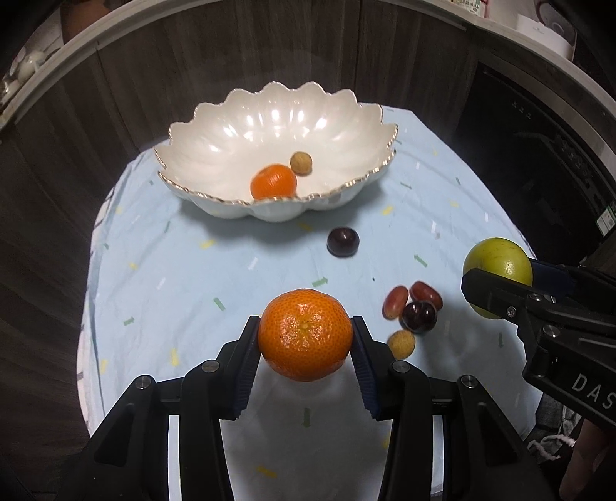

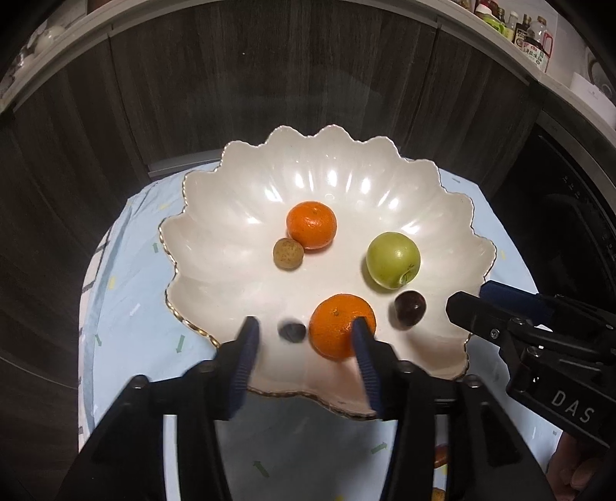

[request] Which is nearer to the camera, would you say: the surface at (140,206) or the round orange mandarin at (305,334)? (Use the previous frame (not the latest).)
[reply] round orange mandarin at (305,334)
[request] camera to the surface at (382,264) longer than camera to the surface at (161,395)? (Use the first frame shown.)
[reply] yes
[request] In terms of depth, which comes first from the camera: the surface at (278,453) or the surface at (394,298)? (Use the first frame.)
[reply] surface at (278,453)
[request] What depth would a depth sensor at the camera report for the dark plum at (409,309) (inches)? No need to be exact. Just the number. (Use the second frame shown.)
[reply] 6
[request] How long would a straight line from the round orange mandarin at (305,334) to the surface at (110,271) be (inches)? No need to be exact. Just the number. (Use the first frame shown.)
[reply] 10
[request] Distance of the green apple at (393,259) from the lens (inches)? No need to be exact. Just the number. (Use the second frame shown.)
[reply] 7
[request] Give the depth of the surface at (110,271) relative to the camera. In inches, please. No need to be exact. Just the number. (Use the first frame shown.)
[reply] 8
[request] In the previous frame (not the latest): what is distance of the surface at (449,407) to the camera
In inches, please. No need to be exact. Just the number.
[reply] 2
